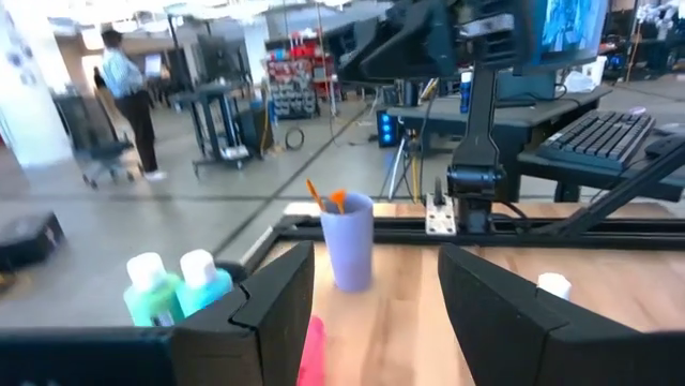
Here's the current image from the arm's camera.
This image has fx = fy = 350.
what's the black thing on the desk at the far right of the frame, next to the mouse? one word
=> Keyboard
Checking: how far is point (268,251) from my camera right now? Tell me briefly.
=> Estimated at 25.1 inches.
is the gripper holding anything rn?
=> Nothing, it's open and empty
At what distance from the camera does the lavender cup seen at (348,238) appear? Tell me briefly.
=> 18.6 inches.
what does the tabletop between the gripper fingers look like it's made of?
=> Light wood
